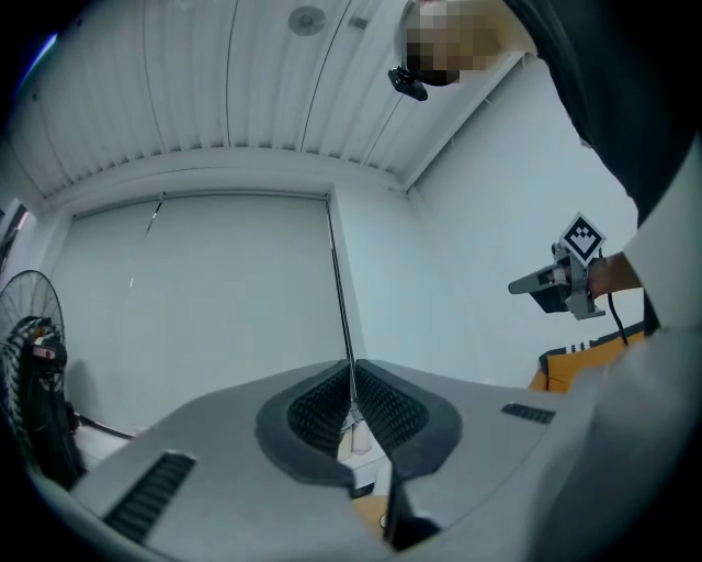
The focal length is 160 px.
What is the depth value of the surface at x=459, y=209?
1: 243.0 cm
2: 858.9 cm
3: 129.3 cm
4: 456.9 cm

3: 129.3 cm

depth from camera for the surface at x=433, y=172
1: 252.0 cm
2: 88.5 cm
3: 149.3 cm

3: 149.3 cm

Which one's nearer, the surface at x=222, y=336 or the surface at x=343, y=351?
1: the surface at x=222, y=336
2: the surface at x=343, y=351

1: the surface at x=222, y=336

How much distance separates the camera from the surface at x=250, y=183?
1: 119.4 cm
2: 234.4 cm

1: 119.4 cm

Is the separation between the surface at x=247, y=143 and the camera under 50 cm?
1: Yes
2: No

2: No

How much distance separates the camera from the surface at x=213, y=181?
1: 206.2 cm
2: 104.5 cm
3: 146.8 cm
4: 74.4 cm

2: 104.5 cm

